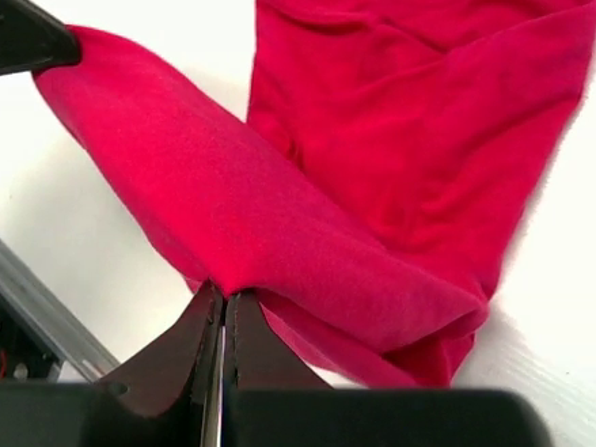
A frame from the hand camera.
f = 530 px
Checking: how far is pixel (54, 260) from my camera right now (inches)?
19.4
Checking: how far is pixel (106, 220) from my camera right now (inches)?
18.1
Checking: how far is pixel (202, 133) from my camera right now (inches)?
7.6
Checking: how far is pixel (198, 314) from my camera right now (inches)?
4.3
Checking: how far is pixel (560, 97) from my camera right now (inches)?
10.9
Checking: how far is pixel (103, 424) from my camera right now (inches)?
1.4
